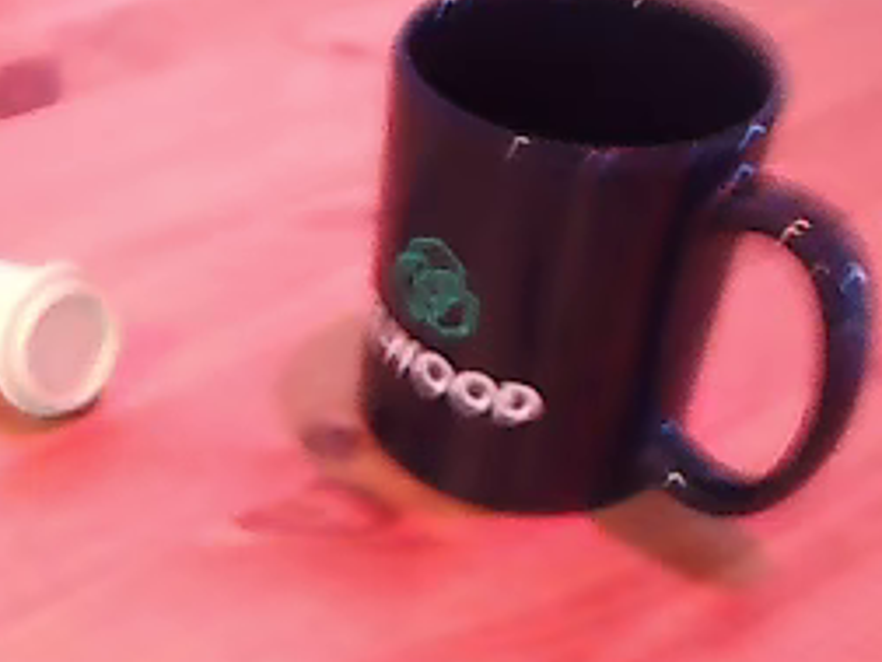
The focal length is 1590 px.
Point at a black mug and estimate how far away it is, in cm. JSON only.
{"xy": [575, 208], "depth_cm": 31.7}
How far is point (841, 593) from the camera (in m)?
0.353
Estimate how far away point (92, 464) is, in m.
0.378
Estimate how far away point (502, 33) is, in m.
0.370
